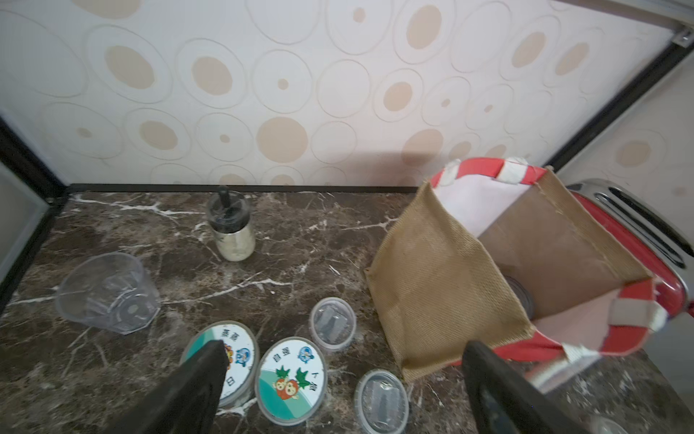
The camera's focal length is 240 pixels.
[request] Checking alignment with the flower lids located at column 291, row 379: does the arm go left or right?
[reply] left
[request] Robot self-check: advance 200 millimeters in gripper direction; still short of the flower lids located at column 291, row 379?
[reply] no
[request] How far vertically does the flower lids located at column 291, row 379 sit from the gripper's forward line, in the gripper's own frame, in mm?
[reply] down 197
